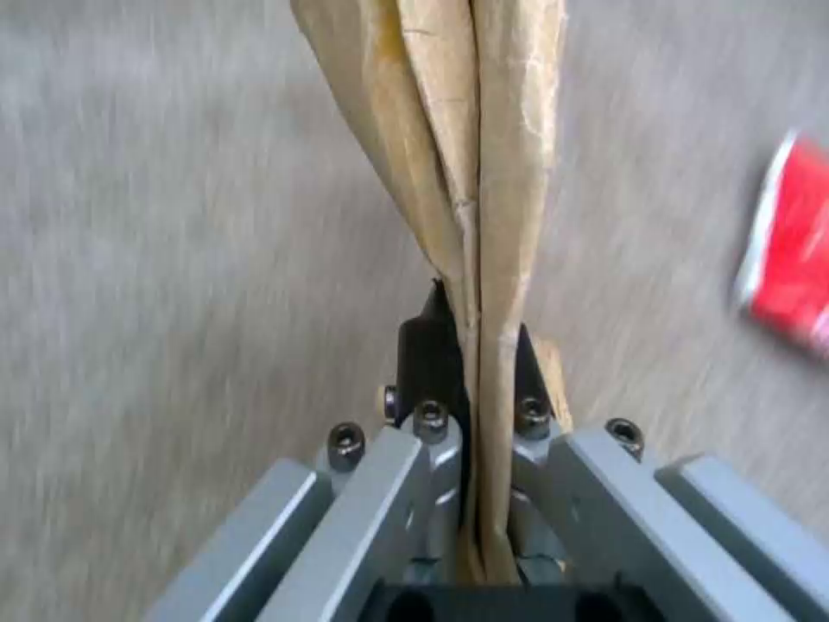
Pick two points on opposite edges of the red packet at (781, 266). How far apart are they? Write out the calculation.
Actual size ≈ 12.3 cm
Edges: (781, 142), (781, 333)
Size in the image = 333 - 142 = 191 px
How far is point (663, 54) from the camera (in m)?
0.321
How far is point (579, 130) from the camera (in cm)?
25.1
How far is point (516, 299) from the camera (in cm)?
9.3
